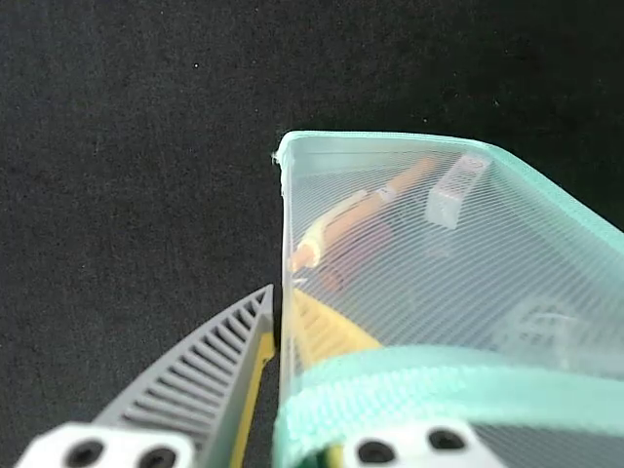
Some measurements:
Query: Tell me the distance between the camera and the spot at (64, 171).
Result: 25.4 cm
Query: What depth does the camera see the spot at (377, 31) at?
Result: 24.1 cm
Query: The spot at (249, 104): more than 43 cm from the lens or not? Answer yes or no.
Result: no
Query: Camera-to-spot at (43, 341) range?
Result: 27.1 cm
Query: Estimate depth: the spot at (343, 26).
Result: 24.1 cm
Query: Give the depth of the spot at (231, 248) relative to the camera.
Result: 26.1 cm
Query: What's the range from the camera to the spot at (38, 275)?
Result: 26.4 cm
